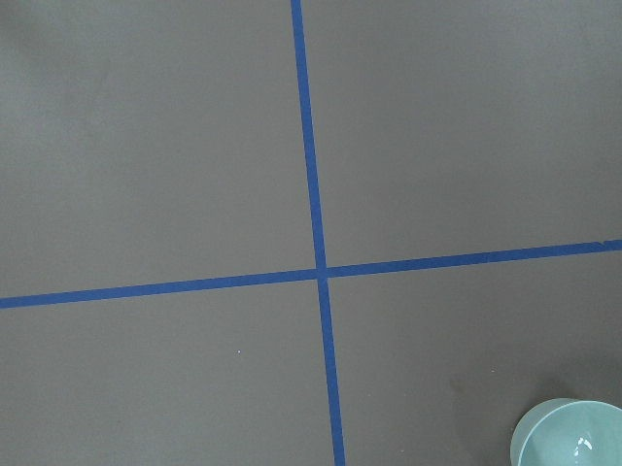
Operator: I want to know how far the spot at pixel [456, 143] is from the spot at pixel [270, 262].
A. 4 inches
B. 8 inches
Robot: B
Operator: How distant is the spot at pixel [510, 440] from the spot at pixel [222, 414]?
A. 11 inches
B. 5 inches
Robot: A
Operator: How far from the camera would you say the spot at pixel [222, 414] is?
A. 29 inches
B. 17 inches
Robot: B
